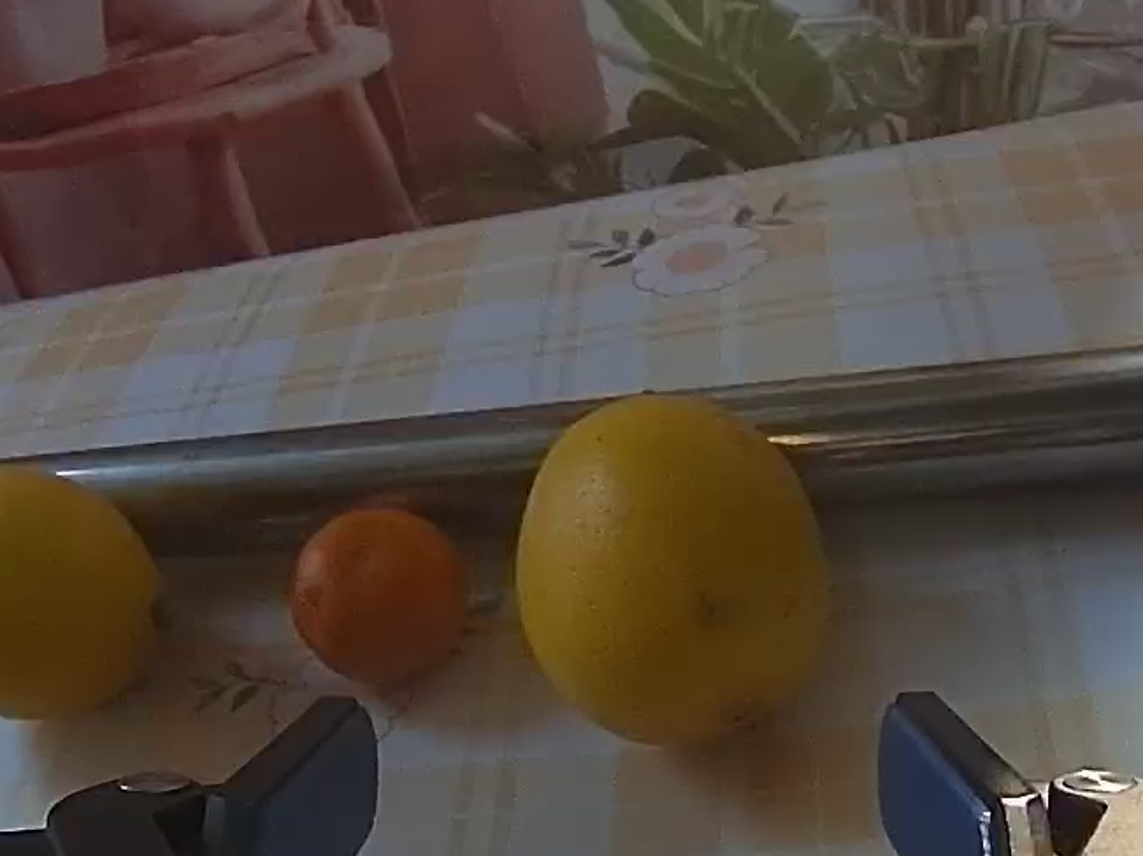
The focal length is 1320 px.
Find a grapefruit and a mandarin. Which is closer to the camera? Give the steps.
Grapefruit: at (669, 569), depth ~ 20.4 cm
Mandarin: at (378, 595), depth ~ 24.9 cm
Depths: 20.4 < 24.9
Closer: grapefruit
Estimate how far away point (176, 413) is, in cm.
35.7
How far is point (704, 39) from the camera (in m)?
0.640
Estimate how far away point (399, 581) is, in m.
0.250
